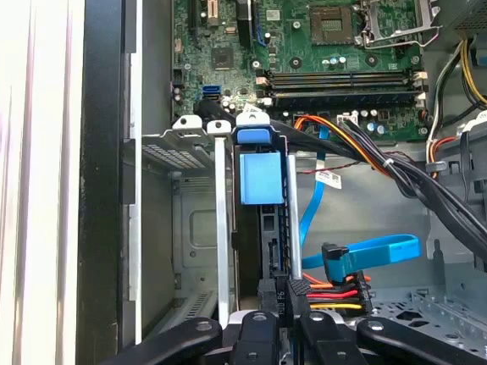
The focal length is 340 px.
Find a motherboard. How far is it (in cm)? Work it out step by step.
Position in the image: (278, 36)
Edge pixels: (174, 47), (421, 50)
Apparent size = √((421 - 174)² + (50 - 47)²) = 247 px
Physical size ≈ 24.0 cm
Depth = focal length · physical size / apparent size = 340 · 24.0 / 247 = 33.0 cm
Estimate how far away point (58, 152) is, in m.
0.33
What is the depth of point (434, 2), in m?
0.31
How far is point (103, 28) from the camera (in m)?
0.16
